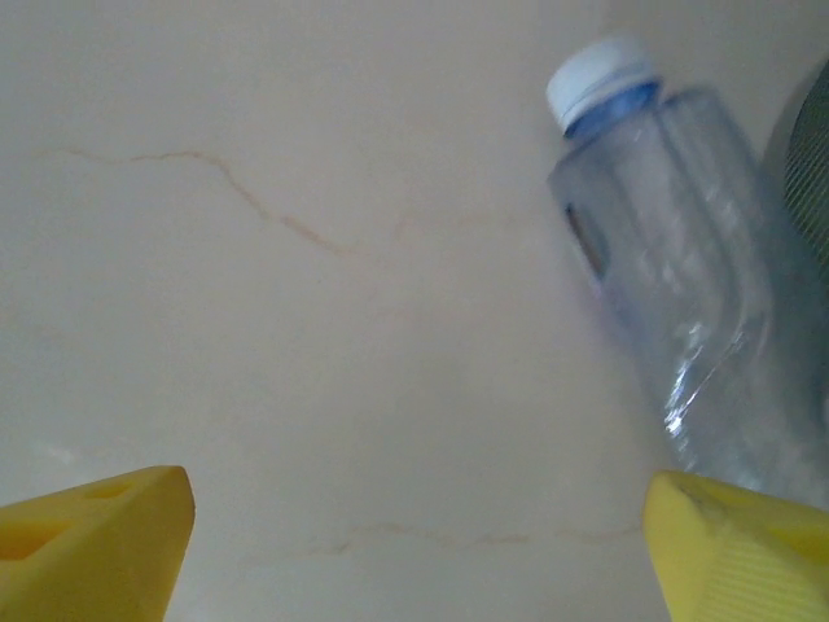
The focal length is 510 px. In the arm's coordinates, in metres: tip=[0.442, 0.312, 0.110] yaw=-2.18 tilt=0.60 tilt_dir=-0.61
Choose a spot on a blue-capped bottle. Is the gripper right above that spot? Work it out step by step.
Blue-capped bottle: pixel (704, 271)
Going straight down, the gripper lands at: (417, 438)
Offset right in the image ≈ 0.079 m
Offset up in the image ≈ 0.051 m
Image right, in the arm's axes = (cos(yaw), sin(yaw)) = (cos(-2.18), sin(-2.18)) = (-0.572, -0.820)
Image up, in the arm's axes = (-sin(yaw), cos(yaw)) = (0.820, -0.572)
Move = offset right × image right + offset up × image up = 0.079 × (-0.572, -0.820) + 0.051 × (0.820, -0.572) = (-0.003, -0.094) m
New position = tip + move = (0.442, 0.312) + (-0.003, -0.094) = (0.439, 0.218) m
Length of the move = √((-0.003)² + (-0.094)²) = 0.094 m
Lined up (within 0.02 m)? 0.094 ≥ 0.02, so no
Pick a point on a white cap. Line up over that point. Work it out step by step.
White cap: pixel (614, 65)
Going straight down, the gripper lands at: (417, 438)
Offset right in the image ≈ 0.059 m
Offset up in the image ≈ 0.115 m
Image right, in the arm's axes = (cos(yaw), sin(yaw)) = (cos(-2.18), sin(-2.18)) = (-0.572, -0.820)
Image up, in the arm's axes = (-sin(yaw), cos(yaw)) = (0.820, -0.572)
Move = offset right × image right + offset up × image up = 0.059 × (-0.572, -0.820) + 0.115 × (0.820, -0.572) = (0.061, -0.114) m
New position = tip + move = (0.442, 0.312) + (0.061, -0.114) = (0.503, 0.198) m
Length of the move = √(0.061² + (-0.114)²) = 0.129 m
Lined up already (within 0.02 m)? 0.129 ≥ 0.02, so no
